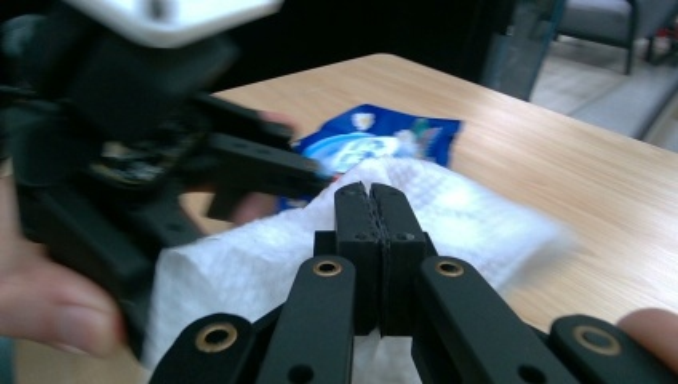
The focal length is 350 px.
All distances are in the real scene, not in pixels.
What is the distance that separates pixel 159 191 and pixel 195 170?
0.02m

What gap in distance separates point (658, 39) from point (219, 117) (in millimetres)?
4218

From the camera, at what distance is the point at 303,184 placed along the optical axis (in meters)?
0.16

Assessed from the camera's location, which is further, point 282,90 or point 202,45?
point 282,90

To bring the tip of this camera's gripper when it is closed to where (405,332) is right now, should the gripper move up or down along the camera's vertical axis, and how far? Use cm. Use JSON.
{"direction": "down", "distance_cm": 2.5}

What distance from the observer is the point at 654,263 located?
26.5cm

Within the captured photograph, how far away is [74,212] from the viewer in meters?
0.09

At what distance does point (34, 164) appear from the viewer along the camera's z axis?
0.09 meters

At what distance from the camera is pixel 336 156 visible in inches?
11.33

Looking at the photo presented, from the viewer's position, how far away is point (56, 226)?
9.2cm

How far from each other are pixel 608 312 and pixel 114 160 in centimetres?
29.2

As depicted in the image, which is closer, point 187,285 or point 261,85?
point 187,285

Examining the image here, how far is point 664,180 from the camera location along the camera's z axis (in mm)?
355

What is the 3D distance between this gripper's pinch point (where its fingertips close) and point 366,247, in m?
0.04

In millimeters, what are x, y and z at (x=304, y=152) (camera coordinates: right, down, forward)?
(-28, -33, 299)

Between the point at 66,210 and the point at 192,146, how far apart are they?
0.147ft

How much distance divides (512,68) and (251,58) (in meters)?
1.25

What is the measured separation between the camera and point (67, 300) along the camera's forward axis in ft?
0.29

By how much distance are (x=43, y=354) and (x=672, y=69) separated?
376.2 centimetres

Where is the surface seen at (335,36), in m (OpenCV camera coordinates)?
(-0.011, -0.601, 1.337)

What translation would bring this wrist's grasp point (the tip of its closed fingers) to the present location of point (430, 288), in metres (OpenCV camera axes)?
(0.008, 0.011, -0.049)

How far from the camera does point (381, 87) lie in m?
0.53

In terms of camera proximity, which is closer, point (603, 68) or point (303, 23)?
point (303, 23)

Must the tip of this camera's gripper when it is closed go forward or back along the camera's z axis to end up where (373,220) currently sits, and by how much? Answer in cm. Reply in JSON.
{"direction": "back", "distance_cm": 2.6}

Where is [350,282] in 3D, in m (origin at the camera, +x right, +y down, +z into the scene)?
(0.002, 0.017, 0.065)

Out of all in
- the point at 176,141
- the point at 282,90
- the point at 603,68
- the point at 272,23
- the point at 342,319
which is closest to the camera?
the point at 342,319

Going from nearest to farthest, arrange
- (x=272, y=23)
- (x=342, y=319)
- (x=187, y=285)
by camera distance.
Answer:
1. (x=342, y=319)
2. (x=187, y=285)
3. (x=272, y=23)
